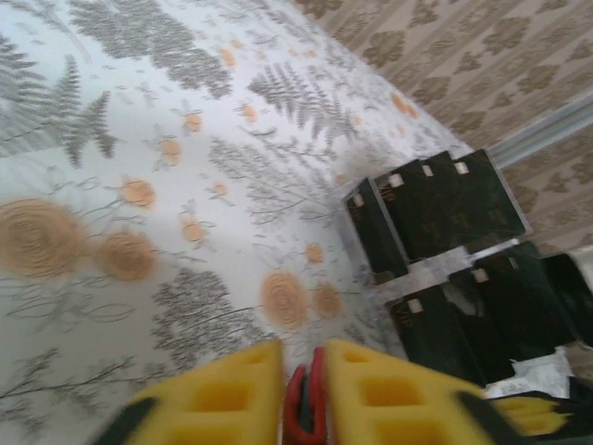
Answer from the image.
In this image, the depth of the spot at pixel [386, 186] is roughly 0.331 metres.
The distance from the spot at pixel [233, 268] to the spot at pixel [219, 109] is 0.132 metres.
The spot at pixel [233, 268] lies at roughly 0.233 metres from the camera.
The depth of the spot at pixel [80, 392] is 0.153 metres.
